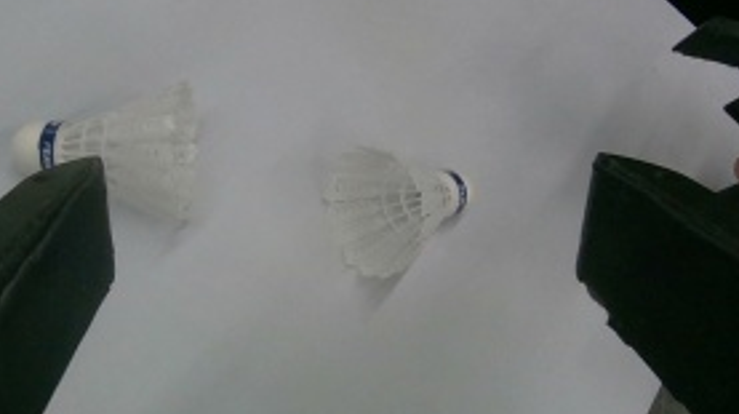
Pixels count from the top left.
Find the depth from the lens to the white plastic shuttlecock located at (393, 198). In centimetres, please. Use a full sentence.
The distance from the camera to the white plastic shuttlecock located at (393, 198) is 31.9 centimetres.
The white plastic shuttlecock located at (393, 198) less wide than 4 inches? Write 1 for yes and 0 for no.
1
